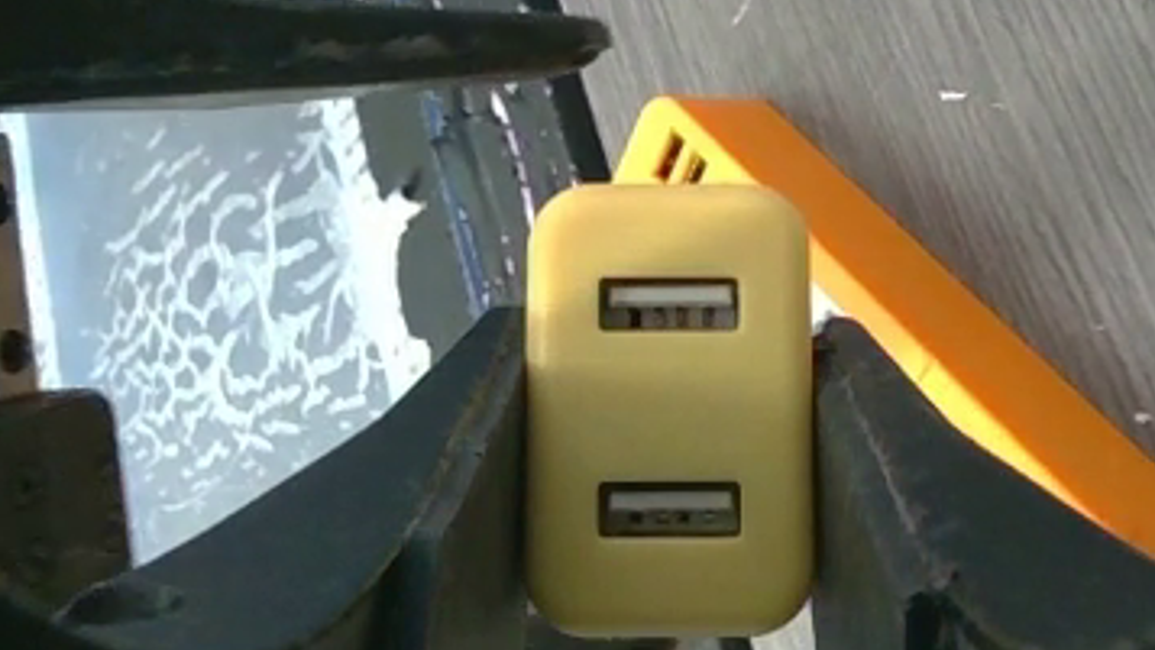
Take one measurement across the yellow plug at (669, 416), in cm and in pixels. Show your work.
True size: about 3.9 cm
Endpoints: (669, 185), (669, 635)
Apparent size = 635 - 185 = 450 px
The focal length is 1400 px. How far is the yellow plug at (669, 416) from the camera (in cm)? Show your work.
Depth = focal length * true size / apparent size = 1400 * 3.9 / 450 = 12.1 cm
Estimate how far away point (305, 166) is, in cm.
53.0
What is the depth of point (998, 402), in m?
0.26
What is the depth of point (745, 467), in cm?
12.2
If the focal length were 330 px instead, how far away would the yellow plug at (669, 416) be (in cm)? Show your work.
Depth = focal length * true size / apparent size = 330 * 3.9 / 450 = 2.9 cm
